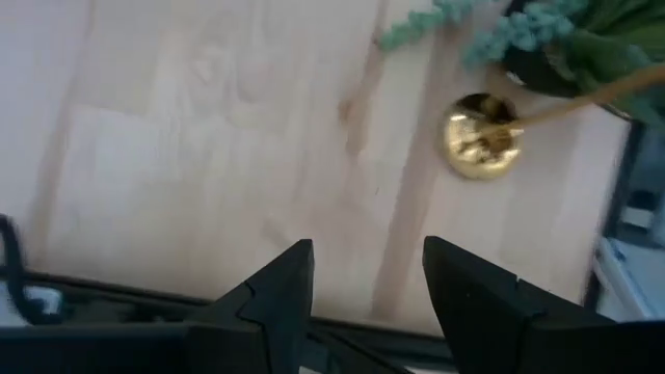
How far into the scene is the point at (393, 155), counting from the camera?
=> About 26.4 cm from the camera.
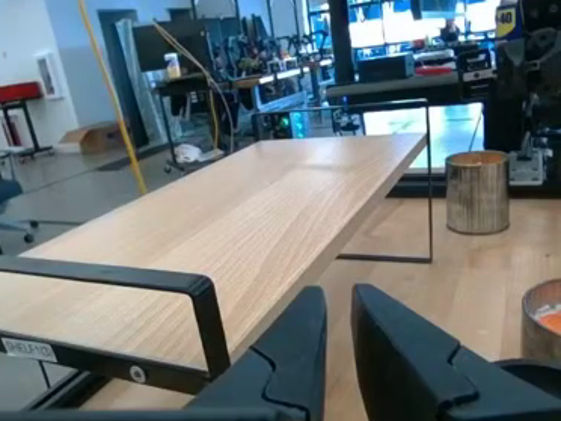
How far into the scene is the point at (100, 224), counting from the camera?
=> About 35.6 cm from the camera.
